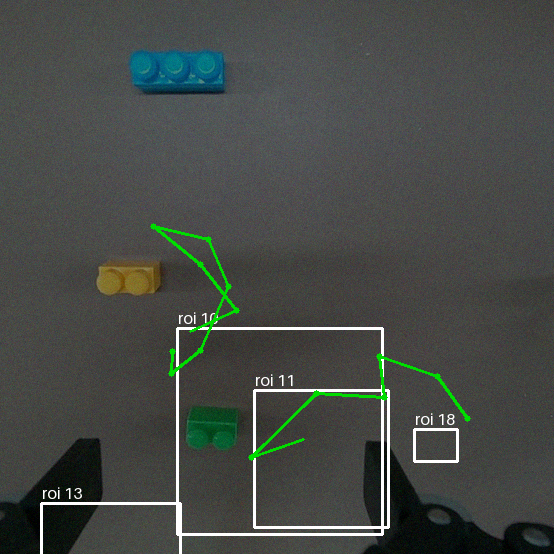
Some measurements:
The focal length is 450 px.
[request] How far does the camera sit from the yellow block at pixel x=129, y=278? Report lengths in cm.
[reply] 49.5 cm.
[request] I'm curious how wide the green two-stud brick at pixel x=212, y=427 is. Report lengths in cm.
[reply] 6.5 cm.
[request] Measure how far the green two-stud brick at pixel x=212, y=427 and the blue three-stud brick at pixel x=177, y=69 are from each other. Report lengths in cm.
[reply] 41.1 cm.
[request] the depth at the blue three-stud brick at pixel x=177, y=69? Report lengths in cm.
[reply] 45.1 cm.
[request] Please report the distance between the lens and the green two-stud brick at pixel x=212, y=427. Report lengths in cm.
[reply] 55.7 cm.
